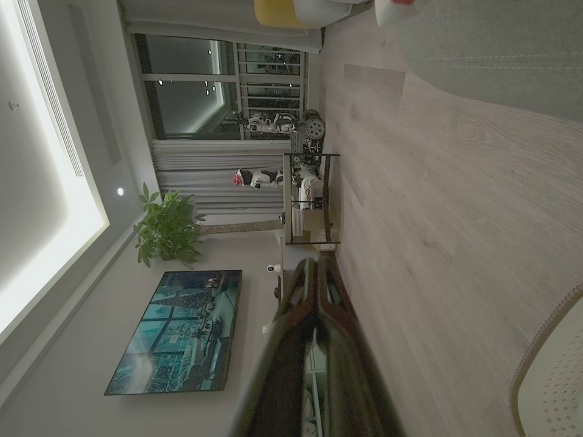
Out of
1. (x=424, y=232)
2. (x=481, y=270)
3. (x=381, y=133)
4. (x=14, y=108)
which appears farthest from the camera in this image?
(x=14, y=108)

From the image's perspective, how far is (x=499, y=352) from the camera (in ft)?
2.173

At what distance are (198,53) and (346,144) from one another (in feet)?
8.196

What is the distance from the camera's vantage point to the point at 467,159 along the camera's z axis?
76.8 cm

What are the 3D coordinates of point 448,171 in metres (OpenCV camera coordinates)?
(0.458, -0.137, 0.857)

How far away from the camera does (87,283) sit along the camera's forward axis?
119.65 inches

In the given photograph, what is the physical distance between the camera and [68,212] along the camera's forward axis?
3238mm

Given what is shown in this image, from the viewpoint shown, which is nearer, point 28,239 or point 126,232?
point 28,239

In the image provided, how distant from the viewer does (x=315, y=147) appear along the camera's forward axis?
3418mm

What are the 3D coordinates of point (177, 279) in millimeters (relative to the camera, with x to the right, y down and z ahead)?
(-1036, 562, 2851)

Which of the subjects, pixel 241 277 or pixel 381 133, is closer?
pixel 381 133

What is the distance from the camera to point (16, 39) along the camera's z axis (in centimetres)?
261.1

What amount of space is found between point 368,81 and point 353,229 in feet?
3.069

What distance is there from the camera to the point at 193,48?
3.592m

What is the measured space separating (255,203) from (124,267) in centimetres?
160.6

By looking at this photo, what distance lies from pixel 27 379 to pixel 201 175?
98.58 inches

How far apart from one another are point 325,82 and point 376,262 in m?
2.211

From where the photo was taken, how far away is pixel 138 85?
11.891 ft

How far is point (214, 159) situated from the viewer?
3.853 m

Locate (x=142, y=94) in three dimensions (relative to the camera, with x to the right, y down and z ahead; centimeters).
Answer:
(-176.5, -147.2, 371.1)

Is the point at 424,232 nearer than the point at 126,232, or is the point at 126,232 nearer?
the point at 424,232

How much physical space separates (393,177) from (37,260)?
3.202m

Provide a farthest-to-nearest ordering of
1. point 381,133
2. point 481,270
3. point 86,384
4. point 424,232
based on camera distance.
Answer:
point 86,384 → point 381,133 → point 424,232 → point 481,270
